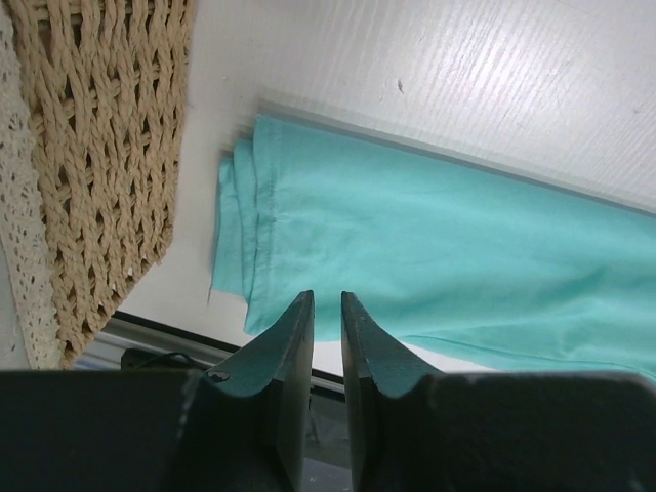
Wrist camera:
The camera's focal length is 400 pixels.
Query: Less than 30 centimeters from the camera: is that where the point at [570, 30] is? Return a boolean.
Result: True
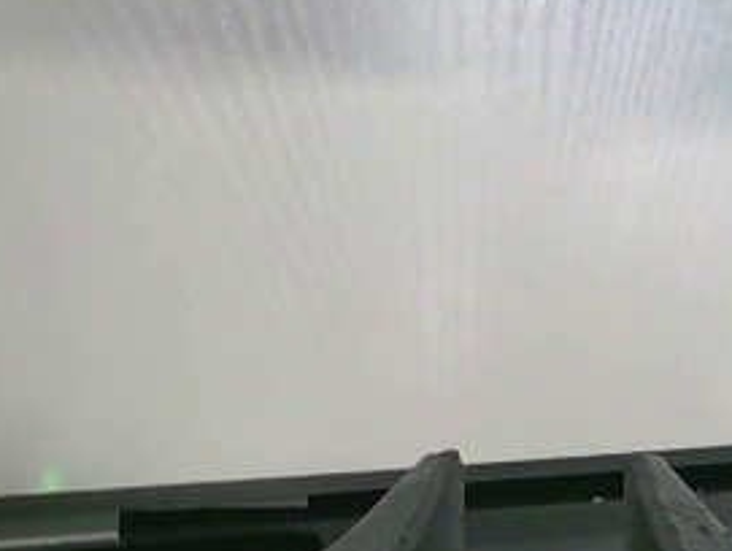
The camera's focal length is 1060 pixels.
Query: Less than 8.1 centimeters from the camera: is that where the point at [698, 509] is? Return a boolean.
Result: False
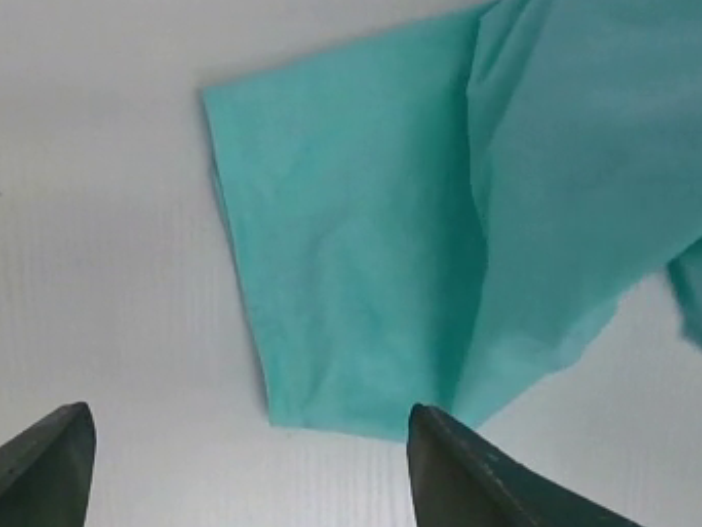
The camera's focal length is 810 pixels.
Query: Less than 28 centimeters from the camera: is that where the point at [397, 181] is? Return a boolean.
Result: False
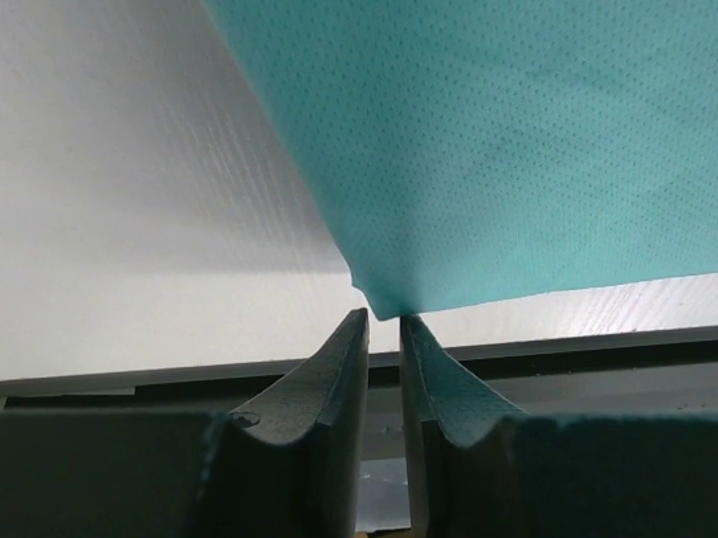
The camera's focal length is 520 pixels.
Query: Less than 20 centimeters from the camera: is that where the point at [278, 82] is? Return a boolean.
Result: True
